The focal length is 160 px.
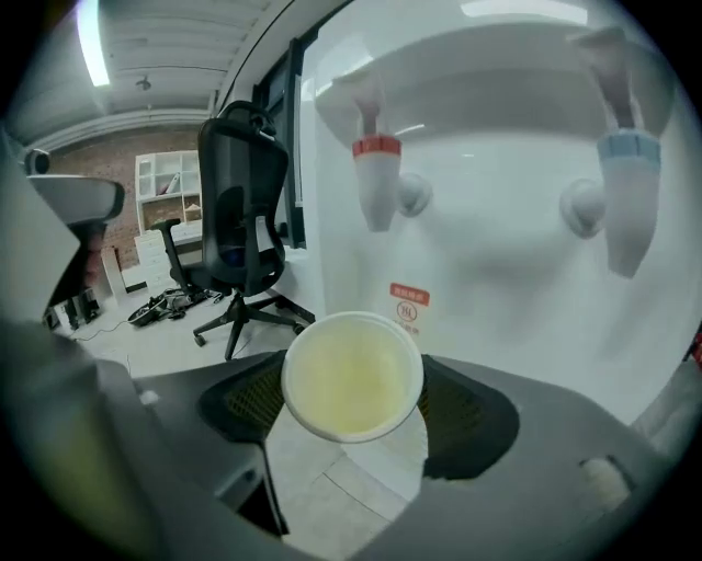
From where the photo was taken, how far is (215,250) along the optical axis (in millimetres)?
507

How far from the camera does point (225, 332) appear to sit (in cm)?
83.8

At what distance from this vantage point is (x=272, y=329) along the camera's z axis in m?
0.862

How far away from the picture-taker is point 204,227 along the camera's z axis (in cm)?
47.1

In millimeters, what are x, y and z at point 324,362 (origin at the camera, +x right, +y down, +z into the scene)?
(-15, 49, 89)

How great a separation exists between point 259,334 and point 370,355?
0.924 m

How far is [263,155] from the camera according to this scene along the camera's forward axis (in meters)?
0.565

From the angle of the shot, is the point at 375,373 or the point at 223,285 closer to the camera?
the point at 375,373

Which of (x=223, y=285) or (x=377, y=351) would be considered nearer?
(x=377, y=351)

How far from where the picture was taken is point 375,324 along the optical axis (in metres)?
0.093

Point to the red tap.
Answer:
(376,175)

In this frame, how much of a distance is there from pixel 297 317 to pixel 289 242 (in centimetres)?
67.4

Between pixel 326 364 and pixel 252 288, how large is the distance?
671 mm

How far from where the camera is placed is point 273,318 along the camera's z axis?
0.826 meters

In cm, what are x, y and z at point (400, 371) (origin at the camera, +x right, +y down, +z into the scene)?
(2.6, 4.9, 7.8)

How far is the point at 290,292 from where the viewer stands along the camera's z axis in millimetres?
1077

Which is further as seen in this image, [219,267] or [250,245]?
[250,245]

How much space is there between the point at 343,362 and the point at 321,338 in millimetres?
20
